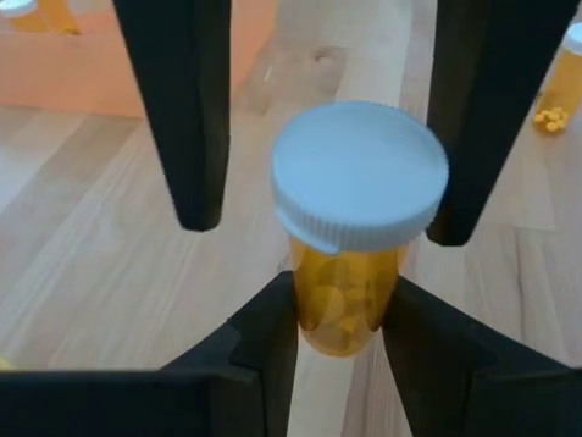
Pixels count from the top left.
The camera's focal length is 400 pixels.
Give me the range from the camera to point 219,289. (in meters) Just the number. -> 0.203
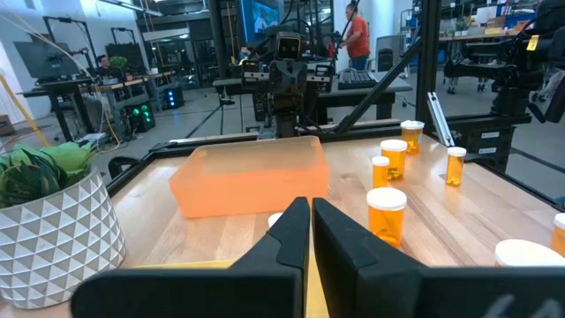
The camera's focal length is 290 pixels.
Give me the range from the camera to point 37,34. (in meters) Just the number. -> 3.483
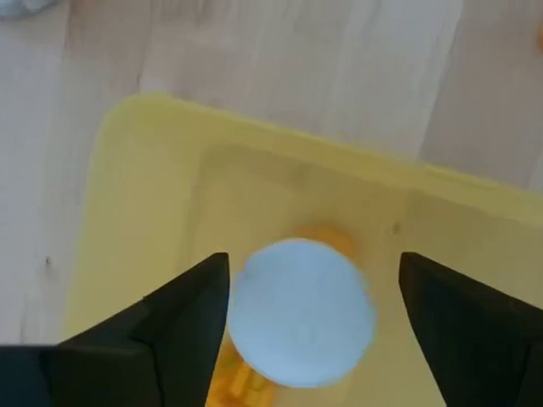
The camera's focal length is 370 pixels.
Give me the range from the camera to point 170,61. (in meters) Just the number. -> 0.183
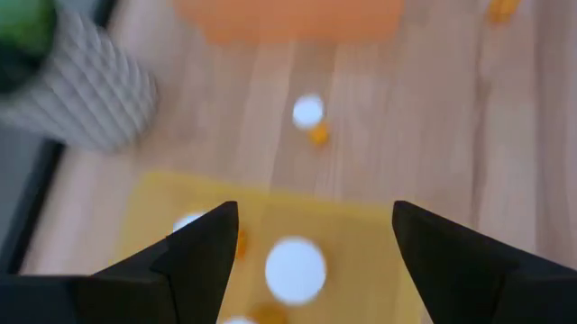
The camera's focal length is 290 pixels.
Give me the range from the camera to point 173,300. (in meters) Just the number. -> 0.061
